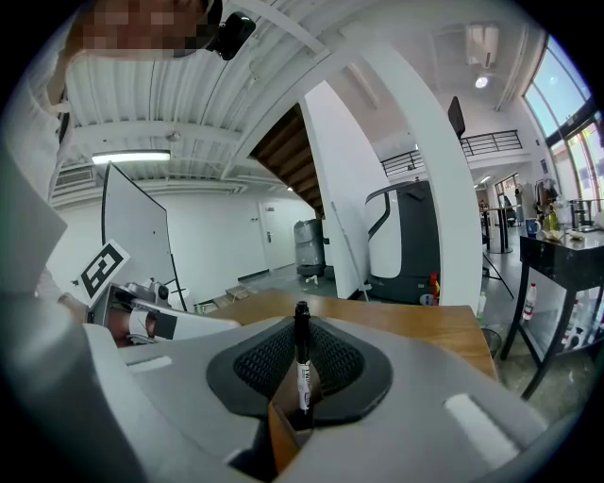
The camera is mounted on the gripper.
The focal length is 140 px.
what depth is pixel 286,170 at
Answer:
The depth is 244.9 cm.
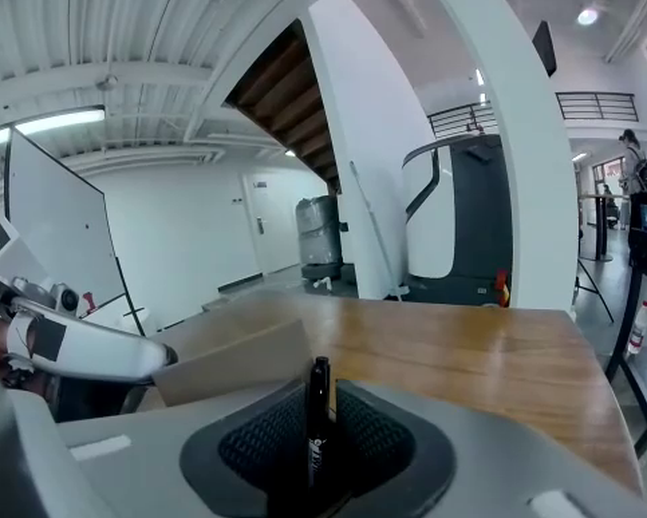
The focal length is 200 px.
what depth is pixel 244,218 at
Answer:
The depth is 345.7 cm.
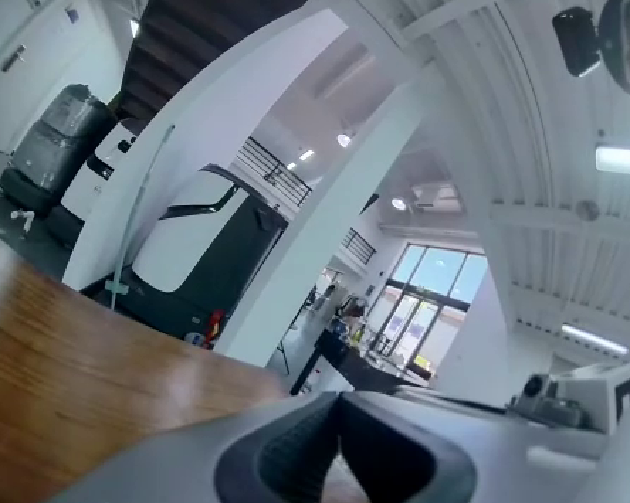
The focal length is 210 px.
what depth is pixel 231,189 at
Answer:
The depth is 122.8 cm.
